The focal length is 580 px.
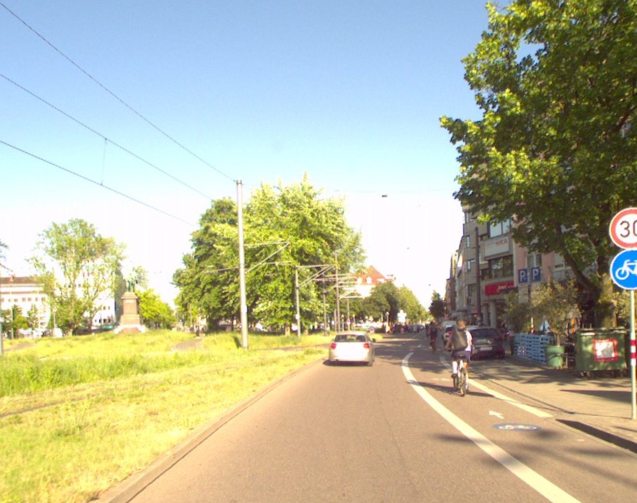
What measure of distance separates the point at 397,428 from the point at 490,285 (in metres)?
49.4

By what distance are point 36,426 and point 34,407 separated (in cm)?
343

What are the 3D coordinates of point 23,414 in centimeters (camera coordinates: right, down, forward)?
(-559, 305, 1063)

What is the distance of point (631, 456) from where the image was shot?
655cm

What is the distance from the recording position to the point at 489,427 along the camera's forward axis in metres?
8.62

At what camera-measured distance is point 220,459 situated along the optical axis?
652 cm

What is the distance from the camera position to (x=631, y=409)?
976cm

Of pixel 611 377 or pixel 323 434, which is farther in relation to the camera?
pixel 611 377

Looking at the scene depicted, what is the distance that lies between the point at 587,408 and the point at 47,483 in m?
9.06

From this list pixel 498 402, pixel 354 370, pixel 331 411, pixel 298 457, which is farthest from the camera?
pixel 354 370

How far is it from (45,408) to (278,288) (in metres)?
44.6

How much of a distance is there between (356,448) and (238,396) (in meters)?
5.87

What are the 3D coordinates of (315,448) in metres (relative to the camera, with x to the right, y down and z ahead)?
(-0.04, 2.51, 7.17)

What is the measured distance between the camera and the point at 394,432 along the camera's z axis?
826 cm

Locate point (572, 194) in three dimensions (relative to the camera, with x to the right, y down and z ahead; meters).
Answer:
(7.23, -1.53, 16.78)

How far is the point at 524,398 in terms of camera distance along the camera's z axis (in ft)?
40.2

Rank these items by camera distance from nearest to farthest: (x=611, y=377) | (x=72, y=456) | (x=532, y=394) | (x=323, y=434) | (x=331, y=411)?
1. (x=72, y=456)
2. (x=323, y=434)
3. (x=331, y=411)
4. (x=532, y=394)
5. (x=611, y=377)

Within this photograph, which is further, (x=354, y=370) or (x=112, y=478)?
(x=354, y=370)

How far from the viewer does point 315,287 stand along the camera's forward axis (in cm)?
5850

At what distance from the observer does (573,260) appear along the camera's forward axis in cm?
1927

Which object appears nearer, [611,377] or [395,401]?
[395,401]

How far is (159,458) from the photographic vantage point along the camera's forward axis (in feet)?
20.5

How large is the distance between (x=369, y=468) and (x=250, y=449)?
1.71 meters
